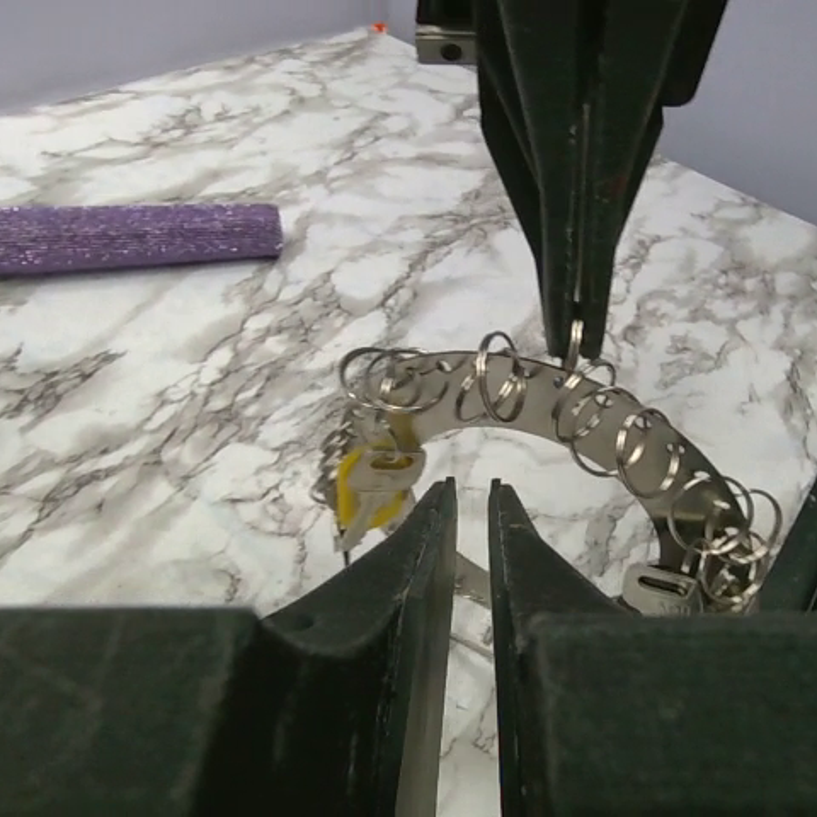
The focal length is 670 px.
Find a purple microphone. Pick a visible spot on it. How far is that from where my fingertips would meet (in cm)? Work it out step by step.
Where the fingertips would meet: at (473, 500), depth ~ 14.9 cm
Purple microphone: at (4, 239), depth ~ 40.4 cm
Forward = object depth - fingertip depth = 40.4 - 14.9 = 25.5 cm
Right of the fingertips ~ -29.9 cm
Down from the fingertips ~ -12.8 cm
Straight-line distance = sqrt(forward**2 + right**2 + down**2) = sqrt(25.5**2 + (-29.9)**2 + (-12.8)**2) = 41.3 cm
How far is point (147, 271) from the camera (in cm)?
45.5
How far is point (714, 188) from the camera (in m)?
0.676
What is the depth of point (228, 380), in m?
0.400
